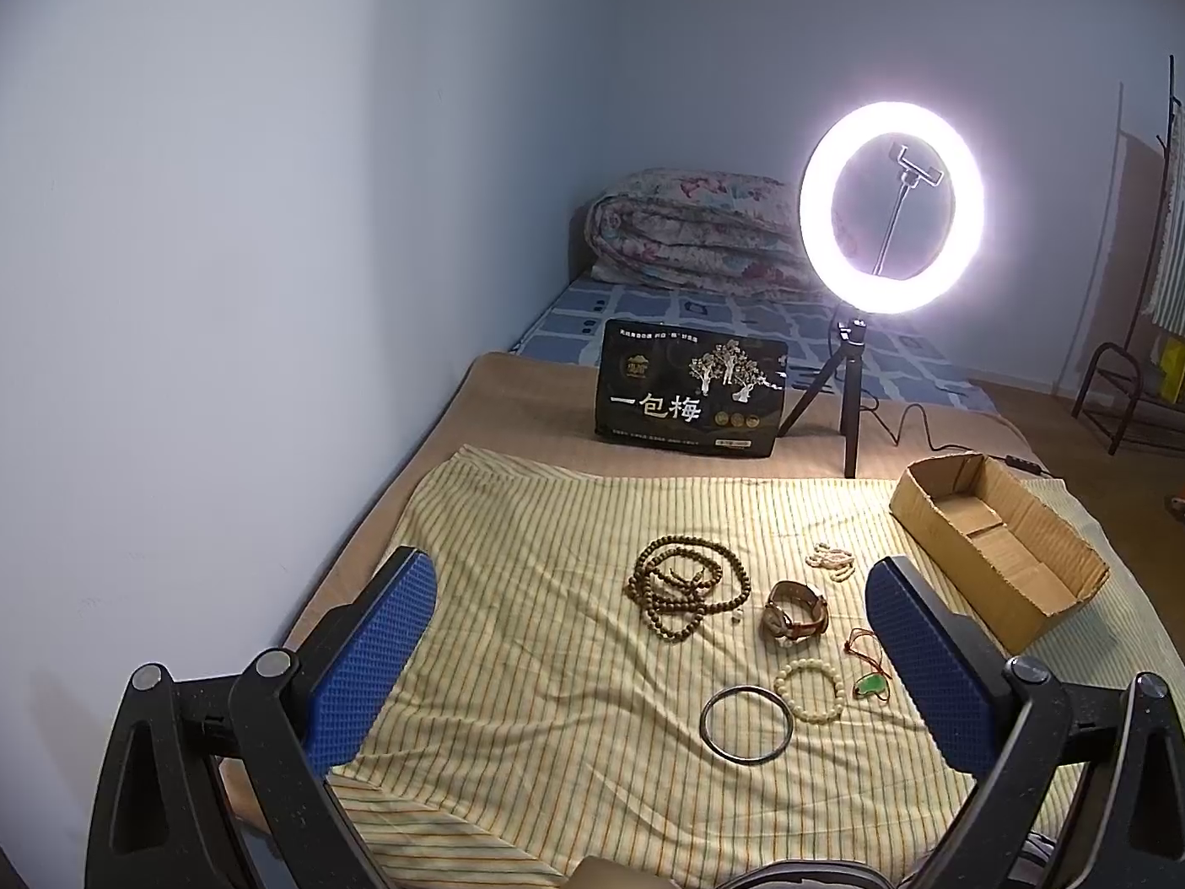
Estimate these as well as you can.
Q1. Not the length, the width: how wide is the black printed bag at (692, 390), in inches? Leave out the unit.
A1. 6.1

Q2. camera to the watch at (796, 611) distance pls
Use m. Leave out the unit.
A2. 0.435

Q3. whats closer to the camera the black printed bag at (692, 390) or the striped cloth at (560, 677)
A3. striped cloth

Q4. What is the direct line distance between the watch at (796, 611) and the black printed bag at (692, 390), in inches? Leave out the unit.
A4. 12.0

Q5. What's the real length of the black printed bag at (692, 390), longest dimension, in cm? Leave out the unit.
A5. 23.8

